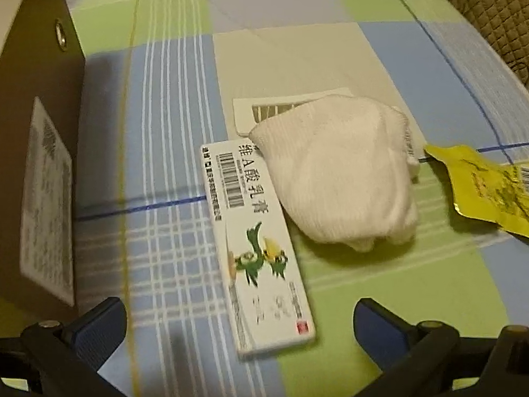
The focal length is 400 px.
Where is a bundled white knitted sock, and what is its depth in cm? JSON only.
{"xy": [337, 156], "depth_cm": 19.6}
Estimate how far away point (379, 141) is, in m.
0.197
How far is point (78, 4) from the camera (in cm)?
38.4
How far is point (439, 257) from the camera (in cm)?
22.6
